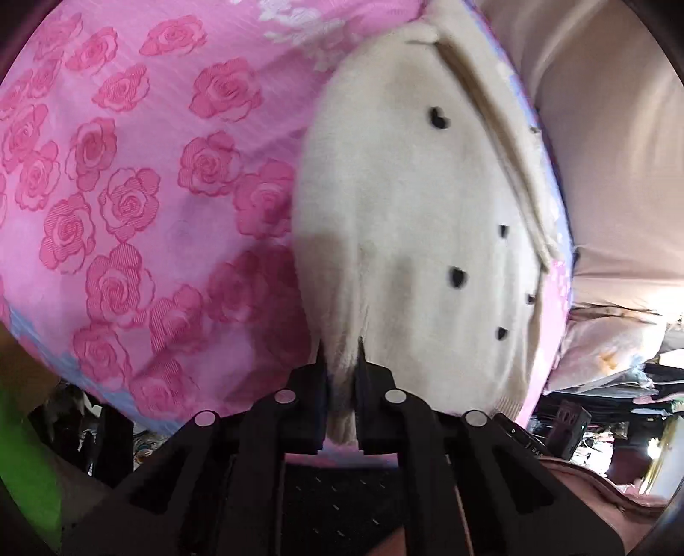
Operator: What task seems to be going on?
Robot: Folding or handling clothing
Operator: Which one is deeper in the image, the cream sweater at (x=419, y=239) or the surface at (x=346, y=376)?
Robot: the cream sweater at (x=419, y=239)
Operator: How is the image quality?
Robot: The photo is fairly well lit but slightly soft, with wide-angle distortion and dark corners.
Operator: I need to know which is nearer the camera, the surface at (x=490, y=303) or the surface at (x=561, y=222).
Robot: the surface at (x=490, y=303)
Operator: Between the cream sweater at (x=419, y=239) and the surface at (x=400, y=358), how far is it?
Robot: about 8.8cm
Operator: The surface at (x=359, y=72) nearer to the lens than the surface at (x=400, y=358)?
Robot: yes
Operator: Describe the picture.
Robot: A black gripper holds the edge of a cream knit garment with dark spots, lying on a pink rose-patterned sheet with clutter around it.
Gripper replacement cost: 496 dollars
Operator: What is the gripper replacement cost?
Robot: 496 dollars
